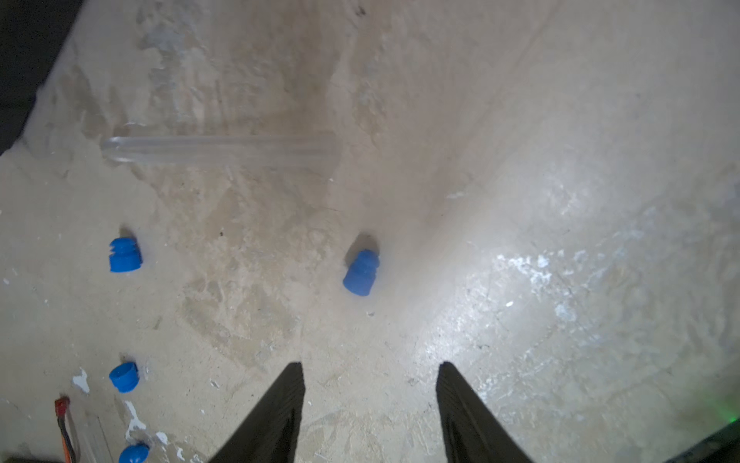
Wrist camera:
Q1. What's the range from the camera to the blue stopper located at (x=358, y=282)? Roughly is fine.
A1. around 14 cm

